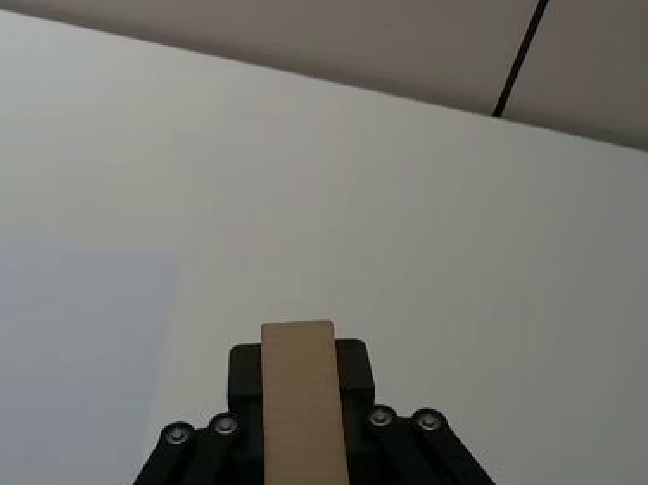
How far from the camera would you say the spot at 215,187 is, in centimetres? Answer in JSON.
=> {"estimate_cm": 34.2}
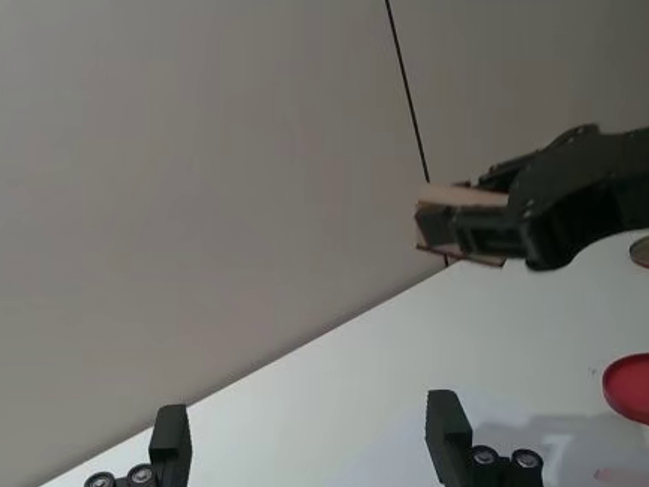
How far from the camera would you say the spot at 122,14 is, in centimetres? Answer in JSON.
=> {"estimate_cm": 44.3}
